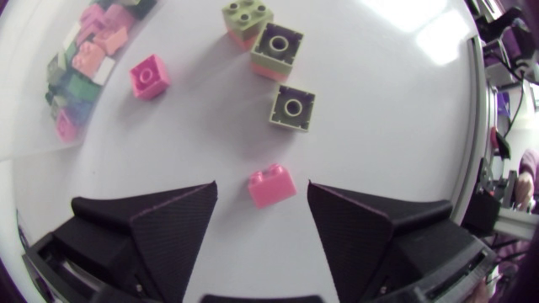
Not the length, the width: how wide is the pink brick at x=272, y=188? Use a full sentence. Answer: The physical width of the pink brick at x=272, y=188 comes out to 31 mm.
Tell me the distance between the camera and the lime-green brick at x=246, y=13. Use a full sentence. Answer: The photo places the lime-green brick at x=246, y=13 at a depth of 126 mm.
